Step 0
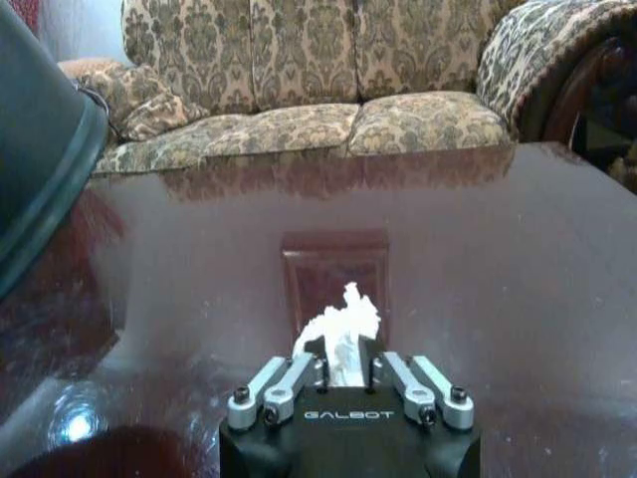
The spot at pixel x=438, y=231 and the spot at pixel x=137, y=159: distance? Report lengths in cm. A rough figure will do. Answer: 127 centimeters.
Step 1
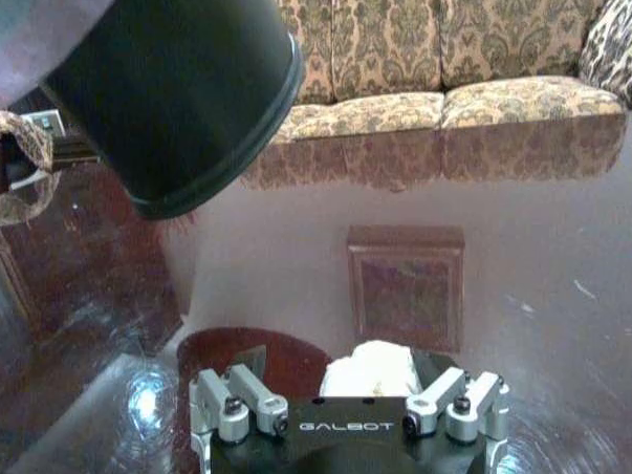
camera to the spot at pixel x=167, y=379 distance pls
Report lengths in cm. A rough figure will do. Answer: 31 centimeters.
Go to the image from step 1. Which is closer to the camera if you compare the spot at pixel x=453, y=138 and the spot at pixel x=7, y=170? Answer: The spot at pixel x=453, y=138.
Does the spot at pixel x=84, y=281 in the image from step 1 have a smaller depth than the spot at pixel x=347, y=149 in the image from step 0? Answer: Yep.
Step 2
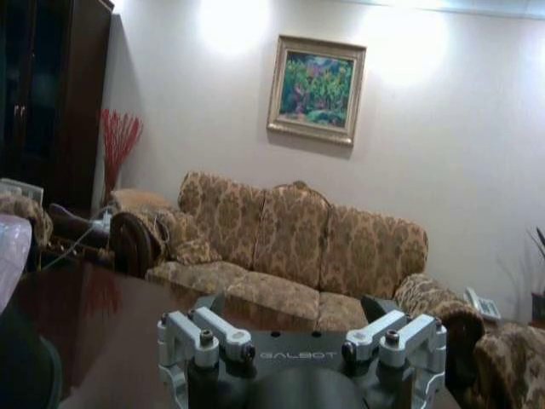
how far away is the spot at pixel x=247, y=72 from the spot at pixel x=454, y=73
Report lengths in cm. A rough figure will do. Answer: 182 centimeters.
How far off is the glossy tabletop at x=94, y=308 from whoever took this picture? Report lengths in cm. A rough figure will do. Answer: 103 centimeters.
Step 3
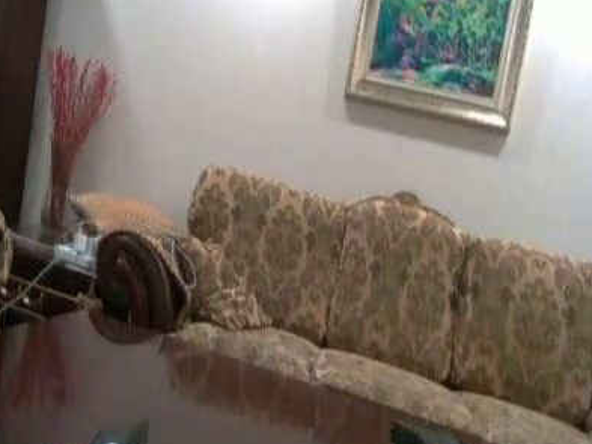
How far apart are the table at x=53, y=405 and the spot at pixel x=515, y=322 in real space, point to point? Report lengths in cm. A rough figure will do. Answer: 196 centimeters.
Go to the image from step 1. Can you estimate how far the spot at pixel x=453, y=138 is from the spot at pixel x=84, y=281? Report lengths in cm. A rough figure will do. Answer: 72 centimeters.
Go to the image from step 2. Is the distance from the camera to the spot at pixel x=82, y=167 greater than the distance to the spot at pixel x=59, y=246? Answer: Yep.
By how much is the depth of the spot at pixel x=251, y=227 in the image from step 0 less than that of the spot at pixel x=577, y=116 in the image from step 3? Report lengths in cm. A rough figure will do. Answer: 200 centimeters.
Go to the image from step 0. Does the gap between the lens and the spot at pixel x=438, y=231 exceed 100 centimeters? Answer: Nope.
